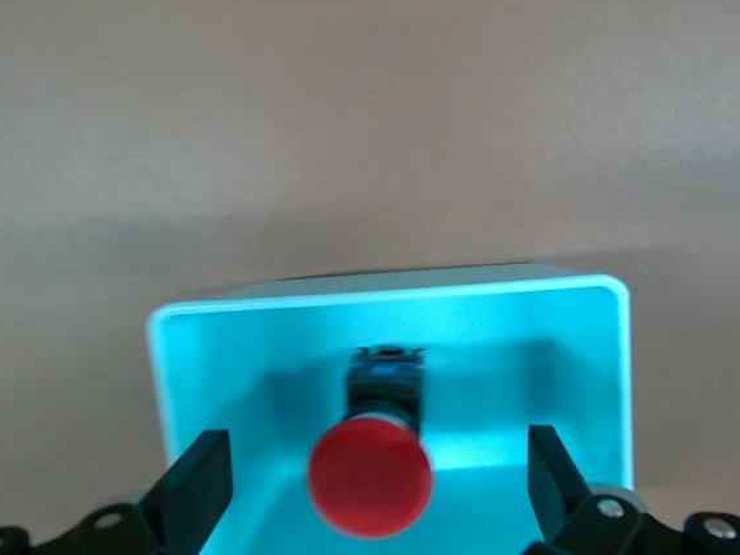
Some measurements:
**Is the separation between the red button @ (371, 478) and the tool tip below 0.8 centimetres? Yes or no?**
no

